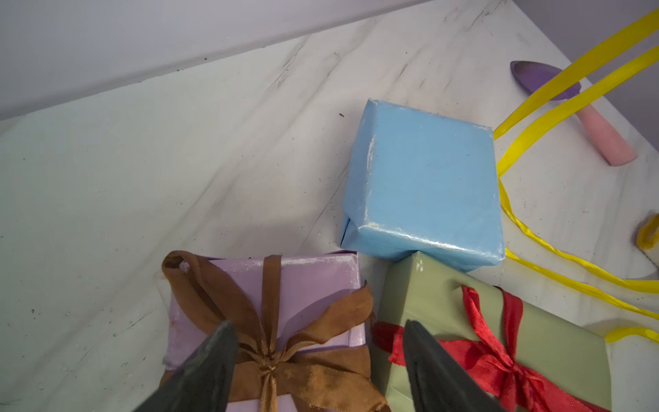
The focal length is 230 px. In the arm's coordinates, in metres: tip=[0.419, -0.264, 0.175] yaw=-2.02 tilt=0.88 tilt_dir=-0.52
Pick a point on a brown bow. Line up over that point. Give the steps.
Brown bow: at (323, 378)
Going straight down, the gripper lands at: (315, 324)
Error right in the picture ~ 0.006 m
Error up in the picture ~ -0.029 m
Picture right, in the arm's axes = (cos(yaw), sin(yaw)) = (cos(-2.02), sin(-2.02)) = (-0.434, -0.901)
Picture up, in the arm's axes = (-sin(yaw), cos(yaw)) = (0.901, -0.434)
Move = error right * picture right + error up * picture up = 0.006 * (-0.434, -0.901) + (-0.029) * (0.901, -0.434) = (-0.029, 0.007) m
Goal = tip + move = (0.419, -0.264) + (-0.029, 0.007) = (0.390, -0.257) m
Distance to move = sqrt((-0.029)**2 + 0.007**2) = 0.030 m
Lined up to begin with (within 0.02 m)? 0.030 >= 0.02, so no
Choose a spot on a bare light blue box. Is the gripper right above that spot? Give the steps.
Bare light blue box: at (422, 189)
Going straight down, the gripper lands at: (315, 324)
Error right in the picture ~ 0.094 m
Error up in the picture ~ 0.101 m
Picture right, in the arm's axes = (cos(yaw), sin(yaw)) = (cos(-2.02), sin(-2.02)) = (-0.434, -0.901)
Picture up, in the arm's axes = (-sin(yaw), cos(yaw)) = (0.901, -0.434)
Move = error right * picture right + error up * picture up = 0.094 * (-0.434, -0.901) + 0.101 * (0.901, -0.434) = (0.050, -0.129) m
Goal = tip + move = (0.419, -0.264) + (0.050, -0.129) = (0.469, -0.393) m
Distance to move = sqrt(0.050**2 + (-0.129)**2) = 0.138 m
Lined up (within 0.02 m)? 0.138 >= 0.02, so no
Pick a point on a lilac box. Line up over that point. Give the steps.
Lilac box: at (321, 278)
Going straight down, the gripper lands at: (315, 324)
Error right in the picture ~ 0.005 m
Error up in the picture ~ 0.029 m
Picture right, in the arm's axes = (cos(yaw), sin(yaw)) = (cos(-2.02), sin(-2.02)) = (-0.434, -0.901)
Picture up, in the arm's axes = (-sin(yaw), cos(yaw)) = (0.901, -0.434)
Move = error right * picture right + error up * picture up = 0.005 * (-0.434, -0.901) + 0.029 * (0.901, -0.434) = (0.024, -0.017) m
Goal = tip + move = (0.419, -0.264) + (0.024, -0.017) = (0.443, -0.281) m
Distance to move = sqrt(0.024**2 + (-0.017)**2) = 0.029 m
Lined up to begin with (within 0.02 m)? 0.029 >= 0.02, so no
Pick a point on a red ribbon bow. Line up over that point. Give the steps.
Red ribbon bow: at (504, 378)
Going straight down, the gripper lands at: (315, 324)
Error right in the picture ~ 0.145 m
Error up in the picture ~ -0.036 m
Picture right, in the arm's axes = (cos(yaw), sin(yaw)) = (cos(-2.02), sin(-2.02)) = (-0.434, -0.901)
Picture up, in the arm's axes = (-sin(yaw), cos(yaw)) = (0.901, -0.434)
Move = error right * picture right + error up * picture up = 0.145 * (-0.434, -0.901) + (-0.036) * (0.901, -0.434) = (-0.095, -0.115) m
Goal = tip + move = (0.419, -0.264) + (-0.095, -0.115) = (0.324, -0.379) m
Distance to move = sqrt((-0.095)**2 + (-0.115)**2) = 0.149 m
Lined up to begin with (within 0.02 m)? 0.149 >= 0.02, so no
